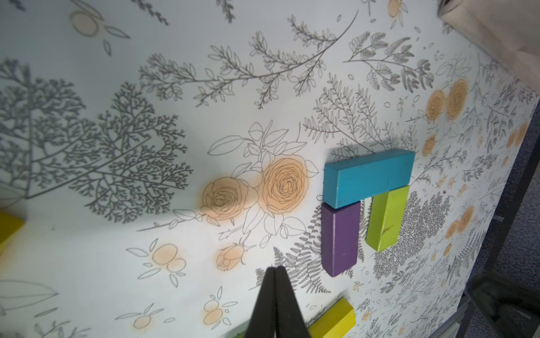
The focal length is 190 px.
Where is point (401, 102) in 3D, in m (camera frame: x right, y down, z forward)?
(0.110, -0.052, 0.162)

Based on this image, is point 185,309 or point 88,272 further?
point 185,309

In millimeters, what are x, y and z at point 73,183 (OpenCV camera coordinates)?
(-84, 6, 80)

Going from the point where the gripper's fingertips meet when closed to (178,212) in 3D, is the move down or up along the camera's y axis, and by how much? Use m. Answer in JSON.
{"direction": "up", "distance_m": 0.028}

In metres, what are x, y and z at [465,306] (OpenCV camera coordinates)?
(0.494, 0.332, 0.484)

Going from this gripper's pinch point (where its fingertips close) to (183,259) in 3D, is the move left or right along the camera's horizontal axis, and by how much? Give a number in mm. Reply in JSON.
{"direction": "left", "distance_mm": 52}

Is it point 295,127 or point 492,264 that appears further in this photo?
point 492,264

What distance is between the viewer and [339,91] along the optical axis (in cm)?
12.9

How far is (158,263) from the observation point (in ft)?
0.345

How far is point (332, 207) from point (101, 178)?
5.30 inches

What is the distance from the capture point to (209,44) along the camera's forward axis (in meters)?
0.089

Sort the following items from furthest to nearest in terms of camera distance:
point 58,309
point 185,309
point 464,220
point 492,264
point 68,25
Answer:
point 492,264 → point 464,220 → point 185,309 → point 58,309 → point 68,25

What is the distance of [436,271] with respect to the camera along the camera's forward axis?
0.313 metres

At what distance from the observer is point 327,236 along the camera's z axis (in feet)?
0.495

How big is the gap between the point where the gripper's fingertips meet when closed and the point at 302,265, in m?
0.073

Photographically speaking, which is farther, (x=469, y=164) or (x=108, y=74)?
(x=469, y=164)

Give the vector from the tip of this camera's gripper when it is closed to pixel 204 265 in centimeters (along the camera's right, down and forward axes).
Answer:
(-4.2, 0.6, 2.3)

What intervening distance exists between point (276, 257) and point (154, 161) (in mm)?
104

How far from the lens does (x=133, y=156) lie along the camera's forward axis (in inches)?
3.43

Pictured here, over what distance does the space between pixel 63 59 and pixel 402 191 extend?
229 millimetres

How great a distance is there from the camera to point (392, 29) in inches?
5.35

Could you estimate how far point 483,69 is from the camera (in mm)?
209

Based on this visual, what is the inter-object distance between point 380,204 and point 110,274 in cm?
19.7

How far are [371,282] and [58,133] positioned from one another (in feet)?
0.931

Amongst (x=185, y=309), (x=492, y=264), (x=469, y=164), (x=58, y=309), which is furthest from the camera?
(x=492, y=264)

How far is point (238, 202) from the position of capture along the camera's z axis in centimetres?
11.8

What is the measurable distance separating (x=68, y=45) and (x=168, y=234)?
85mm
